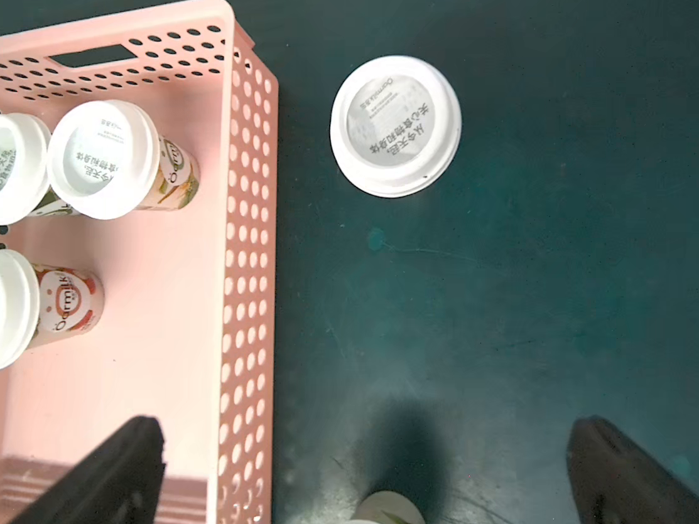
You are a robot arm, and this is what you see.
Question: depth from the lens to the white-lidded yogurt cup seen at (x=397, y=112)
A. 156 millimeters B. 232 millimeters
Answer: B

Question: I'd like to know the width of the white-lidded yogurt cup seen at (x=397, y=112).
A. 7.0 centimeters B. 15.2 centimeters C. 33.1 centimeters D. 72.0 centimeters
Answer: A

